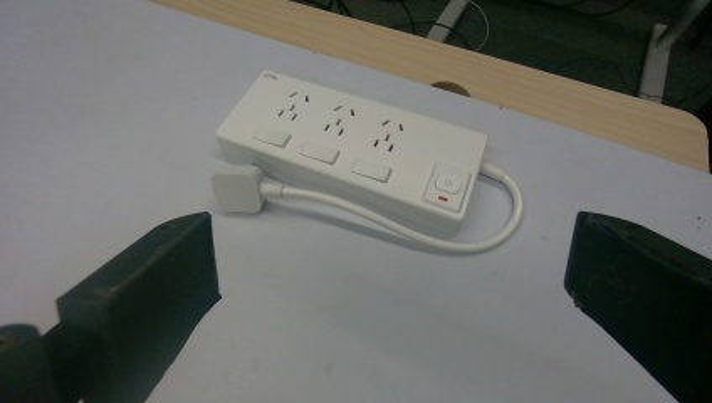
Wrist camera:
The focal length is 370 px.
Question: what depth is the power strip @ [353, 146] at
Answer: 29.4 centimetres

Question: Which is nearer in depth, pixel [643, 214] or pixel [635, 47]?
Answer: pixel [643, 214]

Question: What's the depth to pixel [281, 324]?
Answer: 24.8 centimetres

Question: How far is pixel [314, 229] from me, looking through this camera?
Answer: 28.5 centimetres

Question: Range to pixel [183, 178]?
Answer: 31.2 centimetres

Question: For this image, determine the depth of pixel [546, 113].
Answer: 36.9 centimetres

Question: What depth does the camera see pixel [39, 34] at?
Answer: 41.6 centimetres

